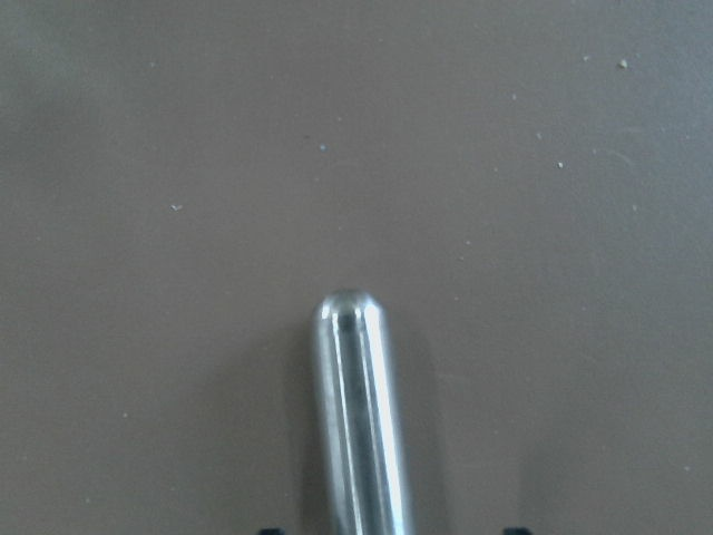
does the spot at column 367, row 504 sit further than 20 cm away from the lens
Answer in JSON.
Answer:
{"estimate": false}
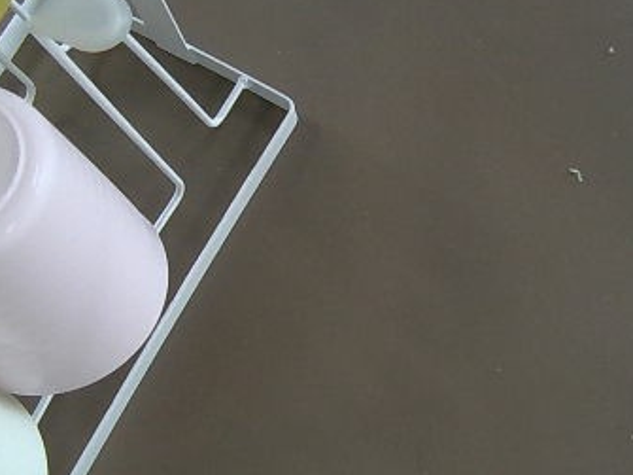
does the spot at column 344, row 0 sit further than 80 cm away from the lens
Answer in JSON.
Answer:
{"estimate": false}
